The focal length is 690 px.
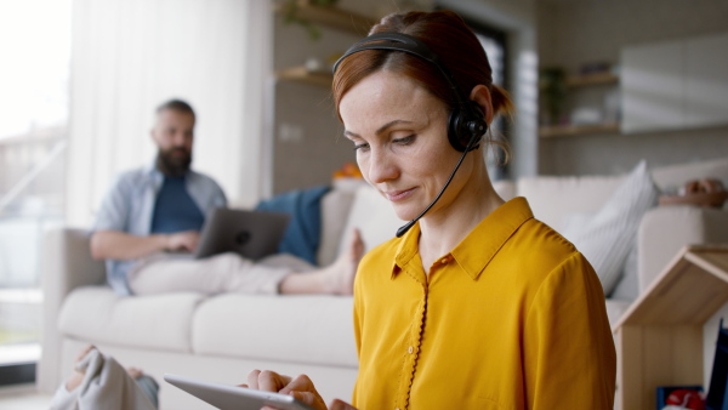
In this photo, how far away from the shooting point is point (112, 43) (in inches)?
145

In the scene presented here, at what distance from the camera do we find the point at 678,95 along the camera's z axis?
5.76 meters

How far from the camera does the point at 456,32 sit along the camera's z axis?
0.85 m

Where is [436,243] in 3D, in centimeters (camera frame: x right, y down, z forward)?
(10, 5, 91)

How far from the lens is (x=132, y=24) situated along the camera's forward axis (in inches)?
149

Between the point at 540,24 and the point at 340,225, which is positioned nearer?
the point at 340,225

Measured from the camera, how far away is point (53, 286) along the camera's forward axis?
2627mm

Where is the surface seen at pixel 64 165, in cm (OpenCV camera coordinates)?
(-152, -20, 349)

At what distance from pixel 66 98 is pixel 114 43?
430 mm

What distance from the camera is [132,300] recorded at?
2.43m

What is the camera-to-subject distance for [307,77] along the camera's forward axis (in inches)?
180

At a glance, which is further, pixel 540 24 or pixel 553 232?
pixel 540 24

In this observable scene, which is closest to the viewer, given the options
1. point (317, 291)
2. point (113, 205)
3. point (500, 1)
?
point (317, 291)

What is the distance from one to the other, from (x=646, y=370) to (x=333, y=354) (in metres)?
0.82

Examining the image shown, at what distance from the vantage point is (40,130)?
3367 millimetres

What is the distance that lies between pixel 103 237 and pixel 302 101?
95.7 inches

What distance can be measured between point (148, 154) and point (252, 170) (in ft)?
2.72

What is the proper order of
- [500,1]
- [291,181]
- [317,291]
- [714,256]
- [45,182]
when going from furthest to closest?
[500,1], [291,181], [45,182], [317,291], [714,256]

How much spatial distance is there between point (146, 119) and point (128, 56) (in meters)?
0.35

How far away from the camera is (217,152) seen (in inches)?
168

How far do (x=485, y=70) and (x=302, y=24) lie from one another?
3964 mm

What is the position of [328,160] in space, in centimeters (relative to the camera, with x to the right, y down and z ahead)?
(-26, -32, 499)

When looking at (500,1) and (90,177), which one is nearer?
(90,177)
